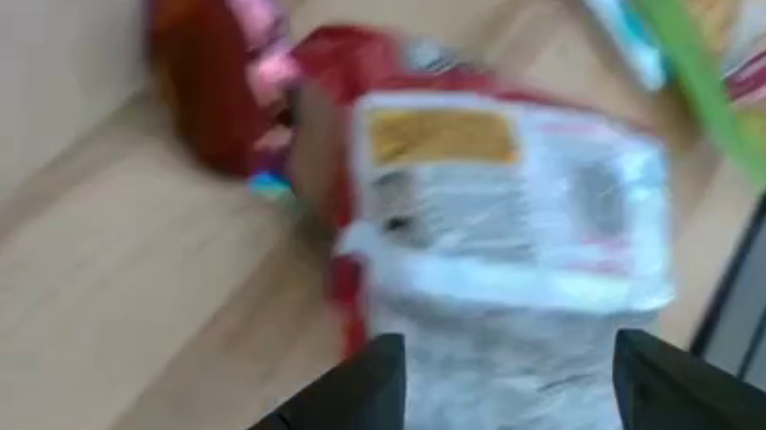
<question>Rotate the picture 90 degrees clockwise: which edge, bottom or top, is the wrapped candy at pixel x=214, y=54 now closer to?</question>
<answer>Top.</answer>
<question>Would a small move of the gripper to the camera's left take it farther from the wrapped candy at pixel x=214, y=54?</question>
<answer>No.</answer>
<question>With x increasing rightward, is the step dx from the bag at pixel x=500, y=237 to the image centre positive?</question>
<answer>No.</answer>
